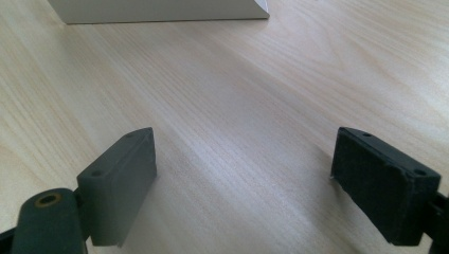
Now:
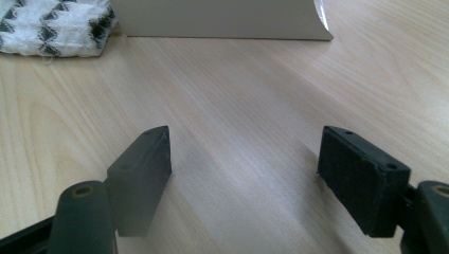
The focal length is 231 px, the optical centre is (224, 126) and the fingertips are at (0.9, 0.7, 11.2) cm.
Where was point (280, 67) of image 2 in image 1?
[217, 46]
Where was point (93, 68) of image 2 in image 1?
[28, 55]
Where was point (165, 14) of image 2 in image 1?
out of view
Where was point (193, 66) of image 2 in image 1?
[131, 49]
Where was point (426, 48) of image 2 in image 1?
[355, 22]
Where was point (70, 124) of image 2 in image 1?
[1, 112]
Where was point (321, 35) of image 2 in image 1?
[260, 14]
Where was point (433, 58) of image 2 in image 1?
[361, 31]
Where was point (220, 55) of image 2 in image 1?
[159, 38]
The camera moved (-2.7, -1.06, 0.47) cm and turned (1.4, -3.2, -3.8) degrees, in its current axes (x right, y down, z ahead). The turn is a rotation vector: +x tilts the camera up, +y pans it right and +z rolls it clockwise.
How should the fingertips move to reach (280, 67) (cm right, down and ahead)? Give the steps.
Same point in image 1: (217, 46)
Lens distortion: small
Without the rotation = (217, 46) rotated by (-1.4, 3.2, 3.8) degrees = (235, 52)
Disparity in x = 235 - 280 = -45 px
Pixels from centre = 235 - 224 = 11 px
Depth = (focal length * move right - pixels from centre * move ahead) / disparity = (231 * (-2.7) - 11 * 0.47) / (-45) = (-623.7 - 5.17) / (-45) = -628.87 / (-45) = 14.0 cm
Right of the camera = (x - centre x) * depth / focal length = (280 - 224) * 14.0 / 231 = 3.4 cm
Down from the camera = (y - centre y) * depth / focal length = (67 - 126) * 14.0 / 231 = -3.6 cm
Offset = (right, down, depth) - fingertips = (3.4, -3.6, 14.0) - (0.9, 0.7, 11.2) = (2.5, -4.3, 2.8) cm
Between the fingers? no
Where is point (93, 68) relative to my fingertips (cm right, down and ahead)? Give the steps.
Same point in image 1: (28, 55)
Lens distortion: small
Without the rotation = (28, 55) rotated by (-1.4, 3.2, 3.8) degrees = (55, 52)
Disparity in x = 55 - 93 = -38 px
Pixels from centre = 55 - 224 = -169 px
Depth = (focal length * move right - pixels from centre * move ahead) / disparity = (231 * (-2.7) - (-169) * 0.47) / (-38) = (-623.7 - (-79.43)) / (-38) = -544.27 / (-38) = 14.3 cm
Right of the camera = (x - centre x) * depth / focal length = (93 - 224) * 14.3 / 231 = -8.1 cm
Down from the camera = (y - centre y) * depth / focal length = (68 - 126) * 14.3 / 231 = -3.6 cm
Offset = (right, down, depth) - fingertips = (-8.1, -3.6, 14.3) - (0.9, 0.7, 11.2) = (-9.0, -4.3, 3.1) cm
Between the fingers? no
